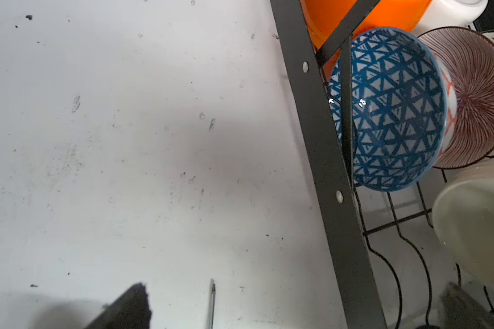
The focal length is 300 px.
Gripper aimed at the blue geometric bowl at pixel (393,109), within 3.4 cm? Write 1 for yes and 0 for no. 0
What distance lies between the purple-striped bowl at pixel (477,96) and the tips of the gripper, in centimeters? 24.2
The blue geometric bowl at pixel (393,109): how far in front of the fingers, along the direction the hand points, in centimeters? 14.4
